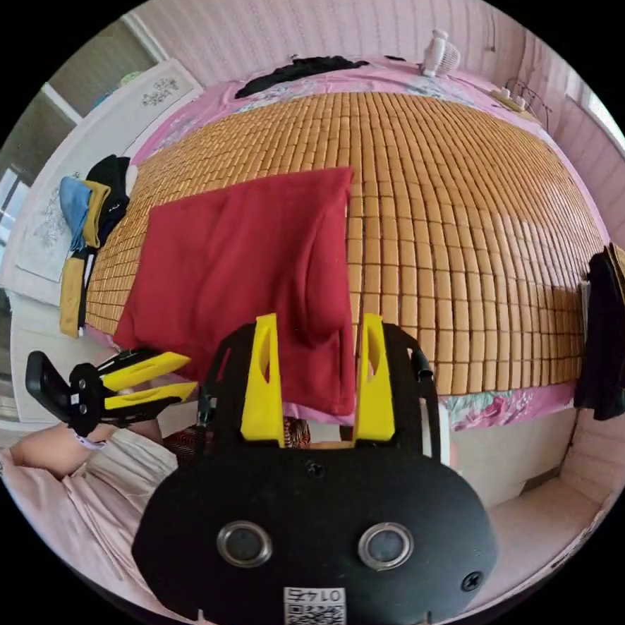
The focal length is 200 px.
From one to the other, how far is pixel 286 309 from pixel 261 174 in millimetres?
330

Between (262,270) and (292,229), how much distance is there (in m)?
0.065

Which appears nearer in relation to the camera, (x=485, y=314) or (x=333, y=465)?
(x=333, y=465)

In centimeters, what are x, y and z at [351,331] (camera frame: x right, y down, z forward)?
(4.8, 2.3, 23.7)

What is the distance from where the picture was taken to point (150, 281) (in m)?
0.292

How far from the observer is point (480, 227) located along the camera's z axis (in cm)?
23.5

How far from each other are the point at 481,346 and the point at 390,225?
8.57 inches

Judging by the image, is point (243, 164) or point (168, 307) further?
point (243, 164)

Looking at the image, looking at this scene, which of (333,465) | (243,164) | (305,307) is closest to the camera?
(333,465)

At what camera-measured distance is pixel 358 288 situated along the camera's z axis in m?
0.257

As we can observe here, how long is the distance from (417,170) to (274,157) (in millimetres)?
306

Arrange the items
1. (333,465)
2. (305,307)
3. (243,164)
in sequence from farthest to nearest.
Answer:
1. (243,164)
2. (305,307)
3. (333,465)

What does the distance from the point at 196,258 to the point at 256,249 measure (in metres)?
0.113

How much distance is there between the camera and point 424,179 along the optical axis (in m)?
0.276

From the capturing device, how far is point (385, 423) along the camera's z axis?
0.059 meters

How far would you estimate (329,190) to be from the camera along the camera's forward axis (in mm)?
233

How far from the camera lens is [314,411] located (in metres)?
0.233

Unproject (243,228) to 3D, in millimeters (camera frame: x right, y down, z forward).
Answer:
(-101, -122, 266)

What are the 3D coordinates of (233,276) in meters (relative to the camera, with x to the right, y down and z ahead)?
(-0.109, -0.049, 0.258)

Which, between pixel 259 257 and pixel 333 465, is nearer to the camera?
pixel 333 465

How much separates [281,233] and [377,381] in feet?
0.740

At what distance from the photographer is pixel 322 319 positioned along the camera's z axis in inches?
7.95

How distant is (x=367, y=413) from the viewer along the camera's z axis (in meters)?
0.063
